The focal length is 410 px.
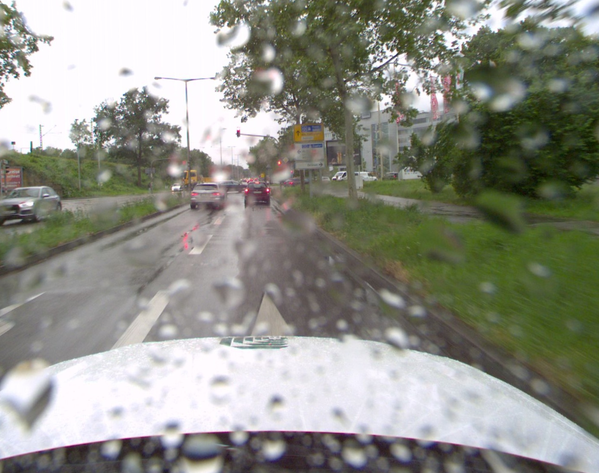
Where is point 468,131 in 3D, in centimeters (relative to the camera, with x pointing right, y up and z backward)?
(713, 455, -1842)

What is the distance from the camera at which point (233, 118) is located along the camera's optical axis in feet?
84.5

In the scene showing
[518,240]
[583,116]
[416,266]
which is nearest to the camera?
[416,266]

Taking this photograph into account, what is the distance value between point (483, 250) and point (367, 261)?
1.90 m

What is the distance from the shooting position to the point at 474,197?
814 inches

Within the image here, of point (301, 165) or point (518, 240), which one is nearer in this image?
point (518, 240)

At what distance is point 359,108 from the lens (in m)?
25.9

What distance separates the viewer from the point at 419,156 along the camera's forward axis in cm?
2709

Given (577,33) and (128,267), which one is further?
(128,267)

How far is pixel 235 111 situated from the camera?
25.8 m

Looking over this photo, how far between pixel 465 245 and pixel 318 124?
21.5m

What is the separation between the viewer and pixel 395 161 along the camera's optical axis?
1121 inches

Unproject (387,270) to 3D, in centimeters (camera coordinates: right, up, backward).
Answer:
(124, -46, -639)

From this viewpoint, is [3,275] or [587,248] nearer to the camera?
[587,248]

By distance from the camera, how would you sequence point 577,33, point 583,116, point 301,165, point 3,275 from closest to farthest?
point 577,33, point 3,275, point 583,116, point 301,165

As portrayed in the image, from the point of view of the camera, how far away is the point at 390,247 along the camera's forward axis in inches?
270

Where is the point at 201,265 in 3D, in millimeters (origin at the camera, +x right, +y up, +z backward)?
(-1798, -501, -7376)

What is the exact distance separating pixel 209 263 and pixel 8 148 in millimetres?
56709

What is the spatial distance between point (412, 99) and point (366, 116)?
7.24m

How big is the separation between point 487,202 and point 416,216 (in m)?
6.31

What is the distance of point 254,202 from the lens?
26726 millimetres

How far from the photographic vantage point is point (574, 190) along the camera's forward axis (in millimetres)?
18443

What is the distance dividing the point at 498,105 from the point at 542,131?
2.49 m
